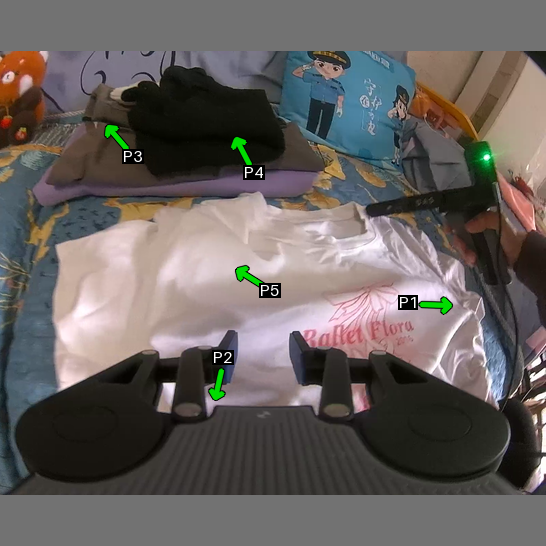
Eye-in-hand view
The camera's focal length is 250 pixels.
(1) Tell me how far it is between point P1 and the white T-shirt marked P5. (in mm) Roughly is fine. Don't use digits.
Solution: two hundred ninety-two millimetres
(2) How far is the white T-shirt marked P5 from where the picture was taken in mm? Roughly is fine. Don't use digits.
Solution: two hundred twenty-five millimetres
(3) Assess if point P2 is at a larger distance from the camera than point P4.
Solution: no
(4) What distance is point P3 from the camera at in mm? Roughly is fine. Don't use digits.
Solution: two hundred twenty-five millimetres
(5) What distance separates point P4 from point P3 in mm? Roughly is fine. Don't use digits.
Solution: one hundred fifty-nine millimetres
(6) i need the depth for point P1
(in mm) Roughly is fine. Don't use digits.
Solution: two hundred eighty-eight millimetres
